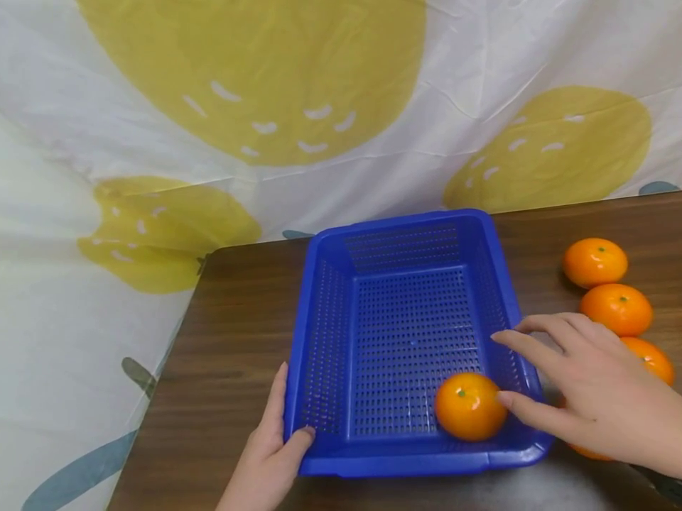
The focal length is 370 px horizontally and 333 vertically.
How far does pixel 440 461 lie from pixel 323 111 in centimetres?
42.5

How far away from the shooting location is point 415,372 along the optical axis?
48.7 centimetres

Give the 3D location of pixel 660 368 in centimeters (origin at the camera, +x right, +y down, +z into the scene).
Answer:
(33.0, 13.0, 33.8)

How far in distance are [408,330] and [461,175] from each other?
26.6 centimetres

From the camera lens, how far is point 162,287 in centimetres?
64.8

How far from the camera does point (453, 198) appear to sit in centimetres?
58.9

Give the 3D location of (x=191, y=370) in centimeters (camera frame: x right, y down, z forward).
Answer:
(-22.7, 19.6, 59.8)

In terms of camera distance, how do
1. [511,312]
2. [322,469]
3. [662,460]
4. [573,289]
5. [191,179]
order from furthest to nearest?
[191,179]
[573,289]
[511,312]
[322,469]
[662,460]

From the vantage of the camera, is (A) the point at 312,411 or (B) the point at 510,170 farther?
(B) the point at 510,170

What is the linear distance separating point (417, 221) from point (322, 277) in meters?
0.16

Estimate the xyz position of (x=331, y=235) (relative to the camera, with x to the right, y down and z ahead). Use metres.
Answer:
(-0.013, -0.033, 0.557)

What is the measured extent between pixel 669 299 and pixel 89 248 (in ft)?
2.58

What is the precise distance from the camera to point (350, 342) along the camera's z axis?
535mm

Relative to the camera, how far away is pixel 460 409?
1.209 feet

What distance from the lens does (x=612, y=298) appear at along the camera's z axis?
0.40 metres

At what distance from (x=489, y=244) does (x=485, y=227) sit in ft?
0.11

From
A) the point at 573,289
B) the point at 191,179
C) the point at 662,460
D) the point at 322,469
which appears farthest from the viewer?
the point at 191,179

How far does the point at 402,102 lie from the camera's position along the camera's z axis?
0.44m

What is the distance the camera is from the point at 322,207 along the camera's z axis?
62.8 centimetres

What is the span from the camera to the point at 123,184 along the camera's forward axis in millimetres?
539

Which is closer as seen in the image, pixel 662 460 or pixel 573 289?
pixel 662 460

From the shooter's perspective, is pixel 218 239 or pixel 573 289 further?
pixel 218 239

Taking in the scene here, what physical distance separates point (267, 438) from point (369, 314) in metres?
0.25
